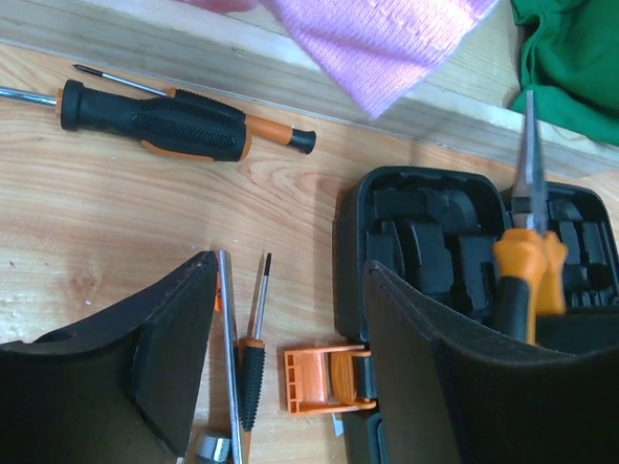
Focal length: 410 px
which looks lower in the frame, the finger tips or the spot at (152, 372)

the spot at (152, 372)

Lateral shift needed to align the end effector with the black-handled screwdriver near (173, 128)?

61 mm to the left

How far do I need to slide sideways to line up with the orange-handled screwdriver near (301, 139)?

5 mm to the right

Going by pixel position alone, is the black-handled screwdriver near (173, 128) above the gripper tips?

yes

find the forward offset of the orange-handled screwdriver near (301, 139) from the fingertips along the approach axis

123 mm

